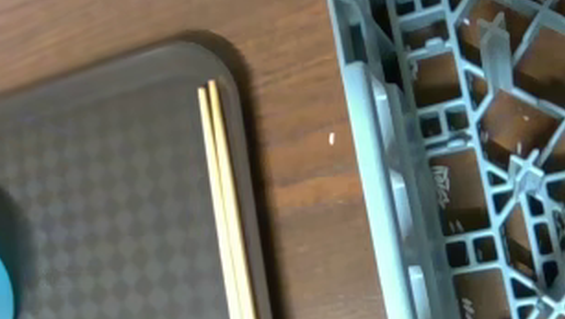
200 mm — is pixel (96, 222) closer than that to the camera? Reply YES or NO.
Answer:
NO
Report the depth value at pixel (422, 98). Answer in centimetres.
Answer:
31.6 cm
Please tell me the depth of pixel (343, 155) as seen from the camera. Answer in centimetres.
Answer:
33.7 cm
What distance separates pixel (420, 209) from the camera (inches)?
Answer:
10.5 in
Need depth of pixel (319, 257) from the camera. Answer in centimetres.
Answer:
33.3 cm
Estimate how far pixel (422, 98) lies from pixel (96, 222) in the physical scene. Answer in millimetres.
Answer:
221 mm
